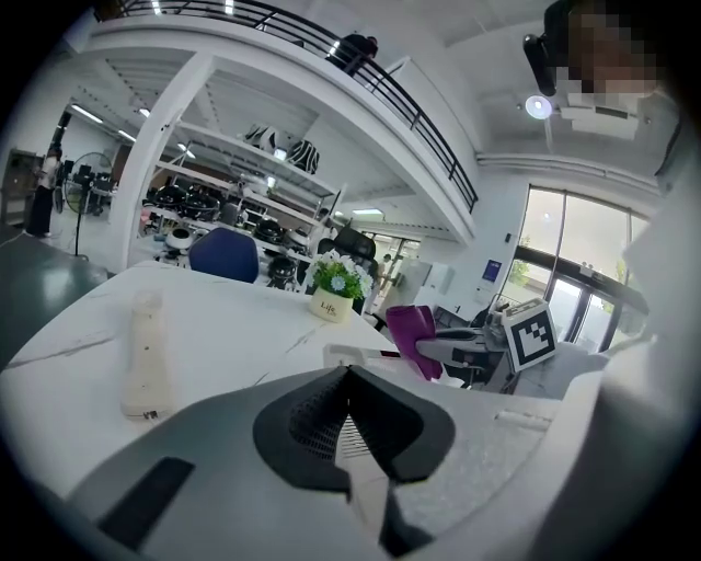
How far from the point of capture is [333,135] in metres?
1.991

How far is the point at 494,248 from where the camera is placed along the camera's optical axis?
2838 millimetres

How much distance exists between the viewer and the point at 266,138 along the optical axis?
48.78 inches

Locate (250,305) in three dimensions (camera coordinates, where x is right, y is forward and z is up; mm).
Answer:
(-235, 362, -54)

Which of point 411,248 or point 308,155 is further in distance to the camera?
point 411,248

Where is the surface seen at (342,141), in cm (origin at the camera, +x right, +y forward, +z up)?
(-9.3, 210.6, 217.3)

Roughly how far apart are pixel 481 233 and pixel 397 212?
2147mm

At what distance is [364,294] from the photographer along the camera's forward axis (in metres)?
0.441

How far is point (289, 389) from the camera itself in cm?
7.4

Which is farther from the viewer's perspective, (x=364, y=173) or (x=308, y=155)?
(x=364, y=173)

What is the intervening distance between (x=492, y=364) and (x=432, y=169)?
9.004 ft

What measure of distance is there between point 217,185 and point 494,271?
4607 mm

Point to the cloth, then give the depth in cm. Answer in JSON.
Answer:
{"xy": [415, 339], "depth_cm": 24.2}

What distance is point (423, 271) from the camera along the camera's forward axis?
3791 millimetres

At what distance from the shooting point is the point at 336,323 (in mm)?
462

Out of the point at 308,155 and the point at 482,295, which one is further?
the point at 482,295

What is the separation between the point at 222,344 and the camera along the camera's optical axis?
8.38 inches

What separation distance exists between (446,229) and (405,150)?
2.619 metres
